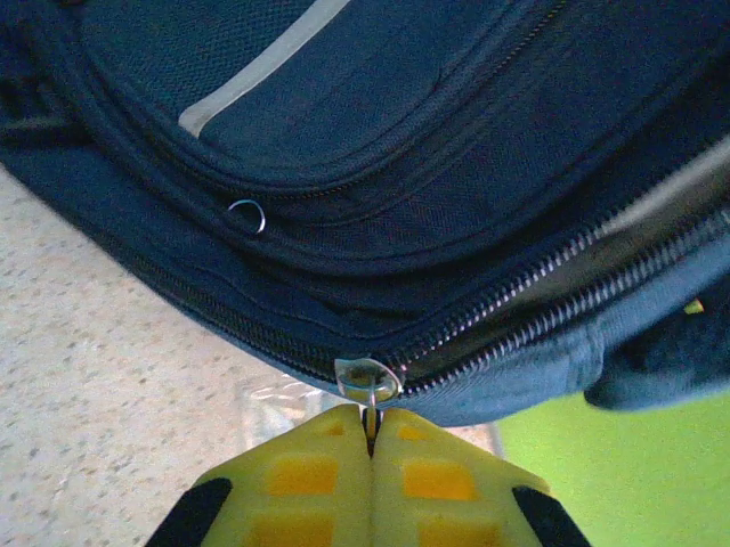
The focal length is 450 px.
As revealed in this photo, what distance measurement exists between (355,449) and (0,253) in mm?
236

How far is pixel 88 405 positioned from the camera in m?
0.208

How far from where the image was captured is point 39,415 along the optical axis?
0.671 feet

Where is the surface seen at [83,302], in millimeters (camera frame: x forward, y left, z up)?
(219, 140, -15)

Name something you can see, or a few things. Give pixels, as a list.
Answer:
- bag (434, 137)

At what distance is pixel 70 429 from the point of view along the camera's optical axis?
0.205m

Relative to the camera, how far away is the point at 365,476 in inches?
2.55

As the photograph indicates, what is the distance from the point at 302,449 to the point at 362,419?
0.61 inches

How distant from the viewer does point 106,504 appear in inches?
7.86

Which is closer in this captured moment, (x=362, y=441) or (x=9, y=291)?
(x=362, y=441)

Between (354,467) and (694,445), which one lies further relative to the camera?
(694,445)

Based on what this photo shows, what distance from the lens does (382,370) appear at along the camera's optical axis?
0.331ft

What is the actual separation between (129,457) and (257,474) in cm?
17.8

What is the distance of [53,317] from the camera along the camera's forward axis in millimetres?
215

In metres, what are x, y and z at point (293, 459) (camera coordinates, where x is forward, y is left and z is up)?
(0.071, 0.011, -0.030)

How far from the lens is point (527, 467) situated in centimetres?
22.6

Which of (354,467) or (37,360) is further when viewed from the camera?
(37,360)
